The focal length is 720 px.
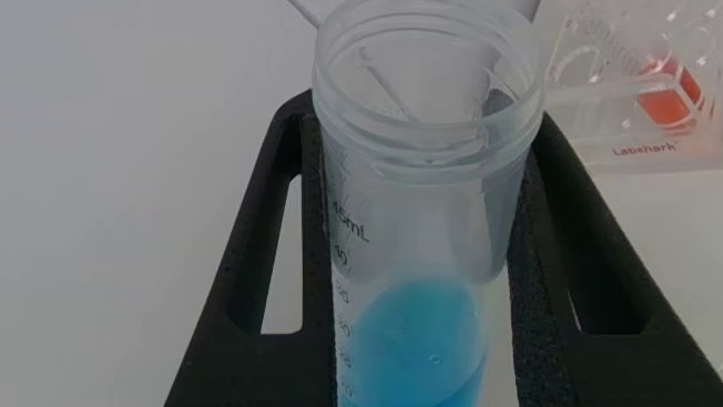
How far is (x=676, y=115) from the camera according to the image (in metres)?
0.373

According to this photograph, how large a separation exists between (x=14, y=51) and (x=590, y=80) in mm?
288

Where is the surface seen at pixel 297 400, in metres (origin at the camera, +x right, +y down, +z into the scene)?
(-0.006, 0.020, 0.073)

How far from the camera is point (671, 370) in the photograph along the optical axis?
0.075m

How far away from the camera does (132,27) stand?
350 millimetres

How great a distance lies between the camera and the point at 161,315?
36.2 cm

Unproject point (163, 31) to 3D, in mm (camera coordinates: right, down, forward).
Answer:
(-102, -89, 362)

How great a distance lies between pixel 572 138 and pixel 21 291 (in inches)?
11.82

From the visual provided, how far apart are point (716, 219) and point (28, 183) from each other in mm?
339

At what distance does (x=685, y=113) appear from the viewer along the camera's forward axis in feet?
1.216

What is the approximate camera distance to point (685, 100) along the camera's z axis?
1.188 ft

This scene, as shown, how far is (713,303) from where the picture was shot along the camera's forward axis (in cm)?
35.5

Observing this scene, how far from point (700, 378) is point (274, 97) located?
35.6cm

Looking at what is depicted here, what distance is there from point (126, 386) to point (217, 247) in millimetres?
81

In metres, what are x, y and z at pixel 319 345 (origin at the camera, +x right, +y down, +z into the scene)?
(-0.005, 0.015, 0.080)

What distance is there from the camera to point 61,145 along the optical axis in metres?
0.327

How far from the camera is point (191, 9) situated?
373 millimetres

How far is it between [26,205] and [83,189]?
27mm
